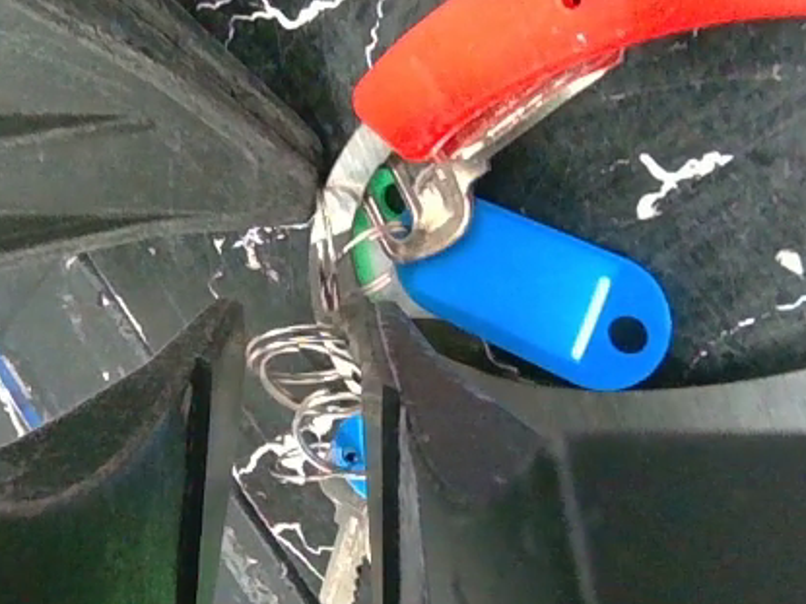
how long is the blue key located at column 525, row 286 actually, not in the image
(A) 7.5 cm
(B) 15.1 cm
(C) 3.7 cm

(C)

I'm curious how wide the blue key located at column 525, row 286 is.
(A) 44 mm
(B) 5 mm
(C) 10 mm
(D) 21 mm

(D)

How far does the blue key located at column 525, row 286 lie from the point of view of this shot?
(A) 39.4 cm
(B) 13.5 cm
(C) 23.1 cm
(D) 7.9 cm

(B)

